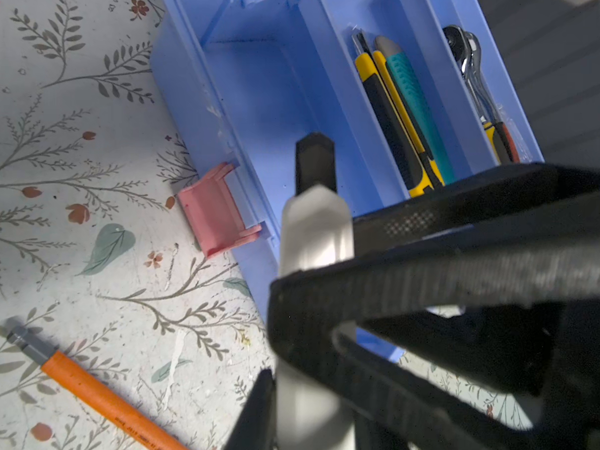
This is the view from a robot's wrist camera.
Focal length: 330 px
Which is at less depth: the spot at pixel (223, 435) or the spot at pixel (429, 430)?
the spot at pixel (429, 430)
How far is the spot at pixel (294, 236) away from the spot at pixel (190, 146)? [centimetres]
about 18cm
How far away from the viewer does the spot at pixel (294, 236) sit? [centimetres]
about 8cm
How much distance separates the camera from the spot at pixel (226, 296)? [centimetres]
about 25cm
